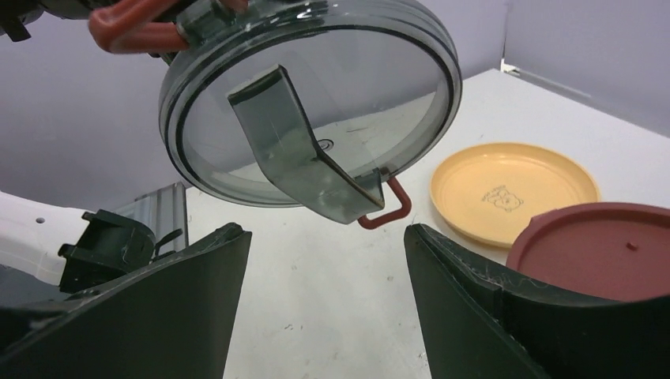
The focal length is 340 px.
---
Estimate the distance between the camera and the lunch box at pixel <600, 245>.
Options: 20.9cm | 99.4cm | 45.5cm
20.9cm

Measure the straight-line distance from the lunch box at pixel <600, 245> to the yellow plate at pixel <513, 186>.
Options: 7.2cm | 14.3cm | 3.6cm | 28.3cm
28.3cm

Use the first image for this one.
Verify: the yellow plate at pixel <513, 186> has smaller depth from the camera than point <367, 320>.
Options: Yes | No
No

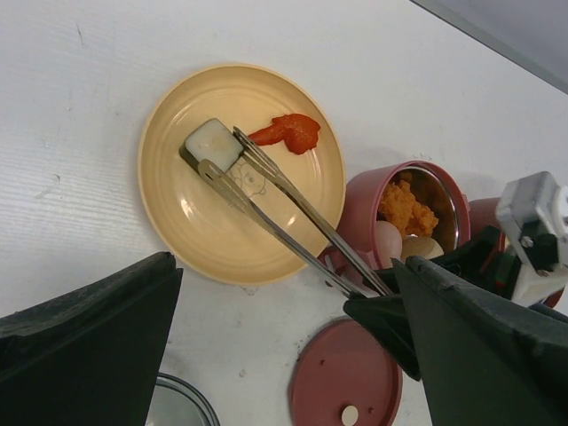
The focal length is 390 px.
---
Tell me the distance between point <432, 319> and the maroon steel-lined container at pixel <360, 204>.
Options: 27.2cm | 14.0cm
27.2cm

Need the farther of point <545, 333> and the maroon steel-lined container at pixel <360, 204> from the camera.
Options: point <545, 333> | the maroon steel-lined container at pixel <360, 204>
the maroon steel-lined container at pixel <360, 204>

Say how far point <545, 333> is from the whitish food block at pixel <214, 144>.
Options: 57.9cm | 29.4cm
29.4cm

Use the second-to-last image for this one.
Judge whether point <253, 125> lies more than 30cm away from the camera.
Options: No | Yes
No

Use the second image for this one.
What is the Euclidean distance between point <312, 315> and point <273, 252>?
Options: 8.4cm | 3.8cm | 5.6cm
8.4cm

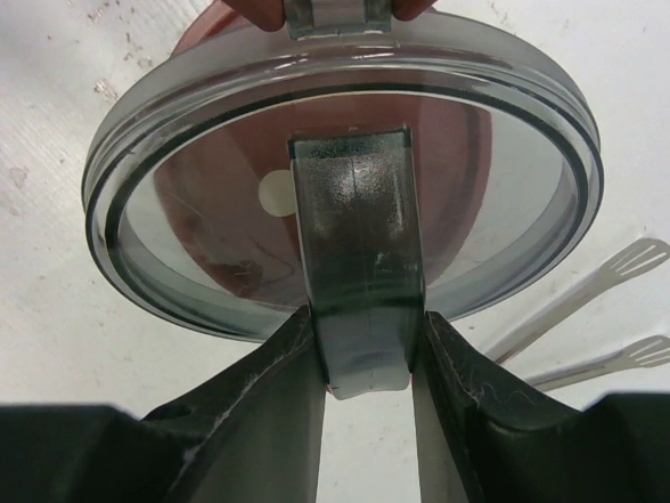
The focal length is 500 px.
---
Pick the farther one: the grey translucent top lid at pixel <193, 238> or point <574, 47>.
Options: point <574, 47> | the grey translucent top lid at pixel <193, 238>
point <574, 47>

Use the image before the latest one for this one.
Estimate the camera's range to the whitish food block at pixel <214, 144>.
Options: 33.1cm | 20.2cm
33.1cm

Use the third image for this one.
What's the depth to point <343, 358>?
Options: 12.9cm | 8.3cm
12.9cm

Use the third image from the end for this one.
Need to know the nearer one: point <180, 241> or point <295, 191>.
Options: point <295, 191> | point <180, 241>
point <295, 191>

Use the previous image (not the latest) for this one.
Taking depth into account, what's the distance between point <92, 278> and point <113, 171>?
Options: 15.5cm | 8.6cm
8.6cm

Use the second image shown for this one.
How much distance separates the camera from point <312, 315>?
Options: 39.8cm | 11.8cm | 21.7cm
39.8cm

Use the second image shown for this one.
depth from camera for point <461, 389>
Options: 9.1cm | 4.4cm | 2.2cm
9.1cm

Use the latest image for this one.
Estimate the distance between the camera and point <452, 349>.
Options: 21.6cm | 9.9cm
9.9cm

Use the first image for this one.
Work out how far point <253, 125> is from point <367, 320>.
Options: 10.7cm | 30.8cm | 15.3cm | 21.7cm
30.8cm

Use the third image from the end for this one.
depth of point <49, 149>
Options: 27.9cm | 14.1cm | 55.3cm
55.3cm

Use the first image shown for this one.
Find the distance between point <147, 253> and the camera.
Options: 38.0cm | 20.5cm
38.0cm

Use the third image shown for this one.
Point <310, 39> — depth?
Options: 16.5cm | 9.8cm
9.8cm

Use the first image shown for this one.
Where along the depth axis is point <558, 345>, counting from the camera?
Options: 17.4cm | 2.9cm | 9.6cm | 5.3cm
5.3cm

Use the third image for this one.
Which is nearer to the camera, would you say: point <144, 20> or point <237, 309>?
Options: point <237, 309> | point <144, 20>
point <237, 309>

